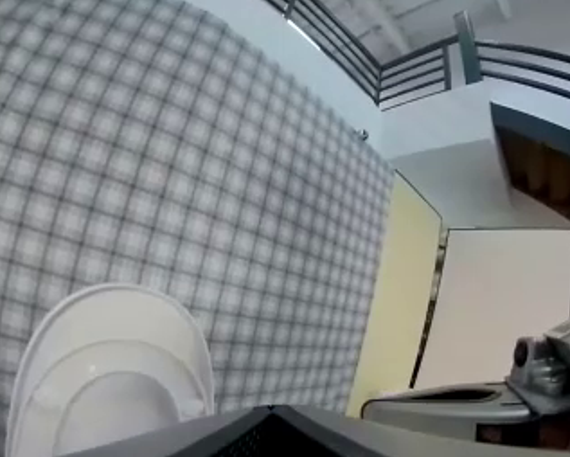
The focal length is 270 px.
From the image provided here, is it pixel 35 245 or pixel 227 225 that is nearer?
pixel 35 245

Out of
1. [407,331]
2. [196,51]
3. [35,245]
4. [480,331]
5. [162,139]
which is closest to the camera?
[35,245]

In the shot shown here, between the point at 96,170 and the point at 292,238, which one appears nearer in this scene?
the point at 96,170

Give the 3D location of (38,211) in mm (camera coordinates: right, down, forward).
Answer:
(-320, -32, 277)

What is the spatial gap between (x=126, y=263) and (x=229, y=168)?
245 millimetres

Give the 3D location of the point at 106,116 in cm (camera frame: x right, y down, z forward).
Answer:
(-26.2, -17.7, 35.1)

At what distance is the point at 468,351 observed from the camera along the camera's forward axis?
151.4 cm

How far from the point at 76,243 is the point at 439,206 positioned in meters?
1.917

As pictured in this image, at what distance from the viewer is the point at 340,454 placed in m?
0.060

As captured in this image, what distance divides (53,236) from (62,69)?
25.4 cm

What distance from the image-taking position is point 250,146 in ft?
1.724

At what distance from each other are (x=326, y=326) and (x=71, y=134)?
2.089 ft

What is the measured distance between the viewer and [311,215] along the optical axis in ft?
2.050

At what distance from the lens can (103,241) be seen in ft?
1.090

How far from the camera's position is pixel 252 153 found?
0.526 meters

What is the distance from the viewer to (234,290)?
471 millimetres

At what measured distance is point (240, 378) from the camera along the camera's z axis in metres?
0.454

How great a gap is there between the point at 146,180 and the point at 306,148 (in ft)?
1.234

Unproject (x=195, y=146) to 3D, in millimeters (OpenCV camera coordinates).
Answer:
(-151, -143, 445)

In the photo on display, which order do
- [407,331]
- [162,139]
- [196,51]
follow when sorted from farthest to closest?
[407,331], [196,51], [162,139]

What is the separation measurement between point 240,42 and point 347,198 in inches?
17.90

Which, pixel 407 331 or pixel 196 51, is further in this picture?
pixel 407 331

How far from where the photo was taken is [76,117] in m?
0.319
